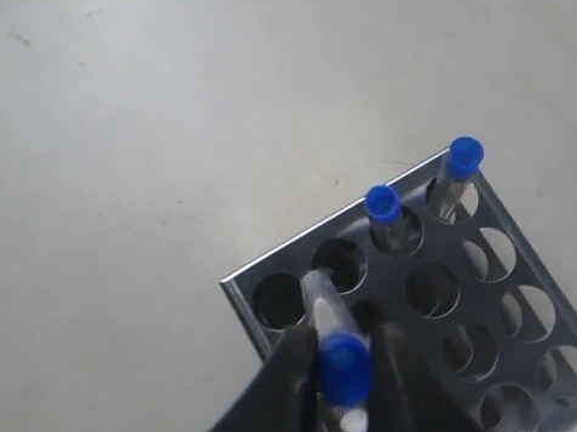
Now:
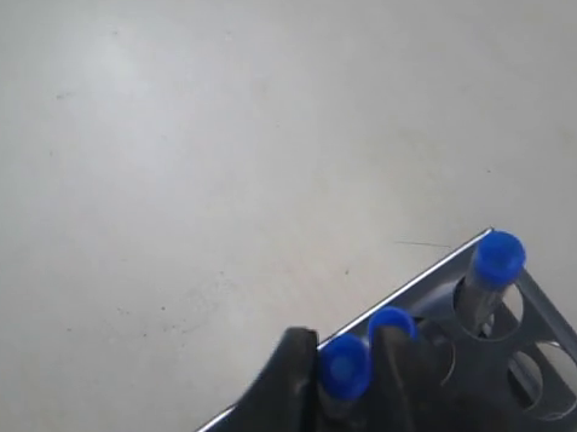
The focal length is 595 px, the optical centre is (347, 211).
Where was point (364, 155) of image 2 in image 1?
[356, 85]
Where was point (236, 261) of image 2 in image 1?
[243, 168]
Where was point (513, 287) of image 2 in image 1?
[471, 186]
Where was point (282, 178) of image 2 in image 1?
[284, 100]
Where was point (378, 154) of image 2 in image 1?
[367, 85]
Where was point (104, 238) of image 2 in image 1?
[128, 141]
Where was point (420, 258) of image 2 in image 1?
[397, 174]
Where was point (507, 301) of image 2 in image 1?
[466, 197]
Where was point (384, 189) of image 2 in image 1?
[370, 115]
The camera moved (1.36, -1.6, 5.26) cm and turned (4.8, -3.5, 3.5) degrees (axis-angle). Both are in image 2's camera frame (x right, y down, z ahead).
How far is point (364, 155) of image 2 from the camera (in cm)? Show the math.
Same point in image 1: (356, 85)
Lens distortion: small
Without the rotation = (356, 85) rotated by (-4.8, 3.5, -3.5) degrees = (386, 135)
Disparity in x = 386 − 364 = 22 px
Pixels from centre = 386 − 347 = 39 px
Depth = (focal length × move right − pixels from centre × move ahead) ÷ disparity = (595 × 1.36 − 39 × 5.26) ÷ 22 = (809.2 − 205.14) ÷ 22 = 604.06 ÷ 22 = 27.5 cm
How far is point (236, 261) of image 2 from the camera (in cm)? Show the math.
Same point in image 1: (243, 168)
Lens distortion: small
Without the rotation = (243, 168) rotated by (-4.8, 3.5, -3.5) degrees = (279, 223)
Disparity in x = 279 − 236 = 43 px
Pixels from centre = 279 − 347 = -68 px
Depth = (focal length × move right − pixels from centre × move ahead) ÷ disparity = (595 × 1.36 − (-68) × 5.26) ÷ 43 = (809.2 − (-357.68)) ÷ 43 = 1166.88 ÷ 43 = 27.1 cm
